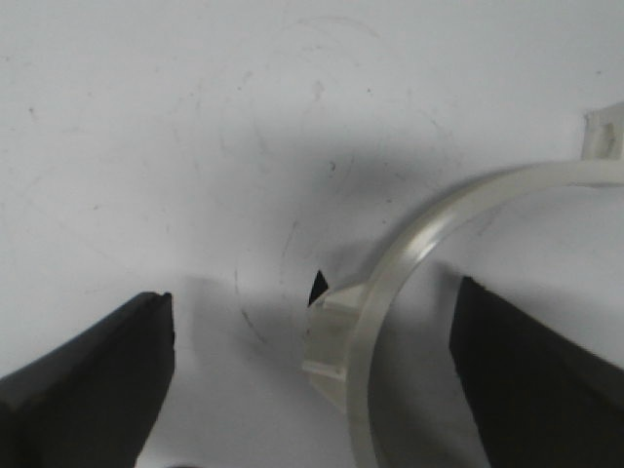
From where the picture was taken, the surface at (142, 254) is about 14.3 cm away.
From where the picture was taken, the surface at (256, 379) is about 14.1 cm away.
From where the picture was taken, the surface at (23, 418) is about 6.2 cm away.
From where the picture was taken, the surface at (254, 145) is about 14.1 cm away.
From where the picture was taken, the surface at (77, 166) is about 14.4 cm away.
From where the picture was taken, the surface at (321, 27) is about 14.0 cm away.
